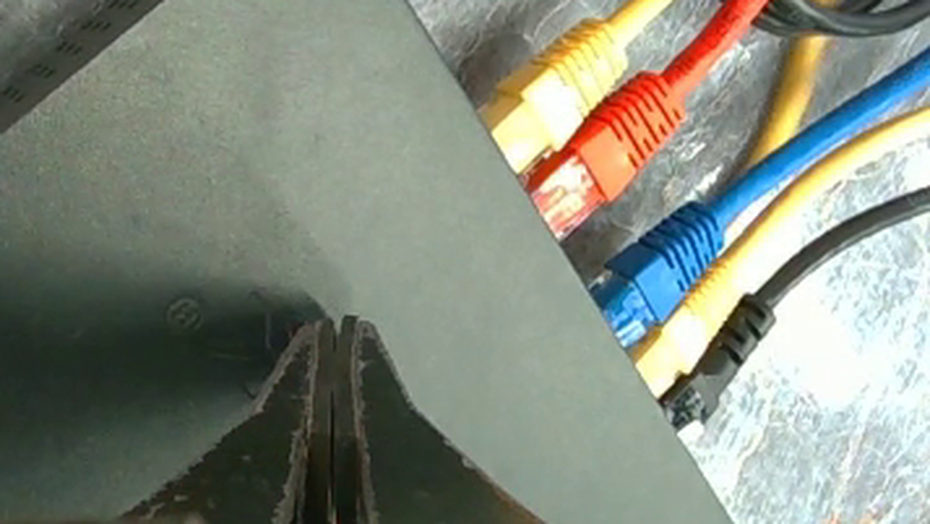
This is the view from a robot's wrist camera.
Judging by the image, how wide do you think the red plug @ (634, 123) is?
approx. 13 millimeters
how long the red plug @ (634, 123) in real life
approx. 33 millimeters
what depth is the red plug @ (634, 123) at
approx. 179 millimeters
